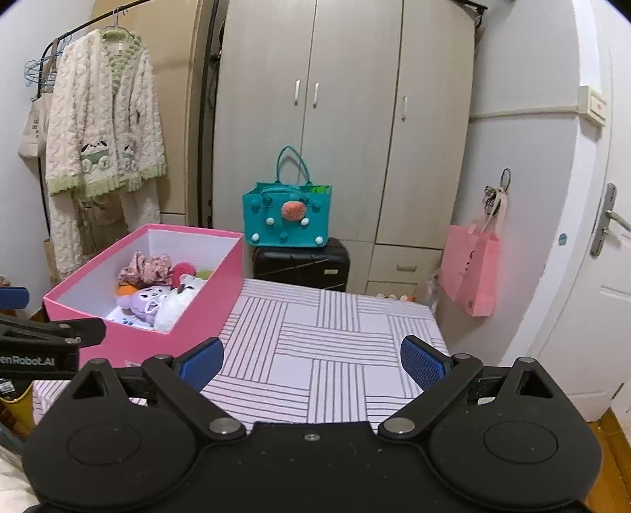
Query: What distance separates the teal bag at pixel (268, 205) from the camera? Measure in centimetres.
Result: 100.4 centimetres
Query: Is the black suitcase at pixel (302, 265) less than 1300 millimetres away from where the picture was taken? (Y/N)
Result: Y
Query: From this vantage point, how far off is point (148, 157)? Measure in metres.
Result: 1.031 metres
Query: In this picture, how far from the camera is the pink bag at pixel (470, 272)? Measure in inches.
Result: 36.6 inches
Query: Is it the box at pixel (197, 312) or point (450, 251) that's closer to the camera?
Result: the box at pixel (197, 312)
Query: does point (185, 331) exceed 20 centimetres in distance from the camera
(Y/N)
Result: Y
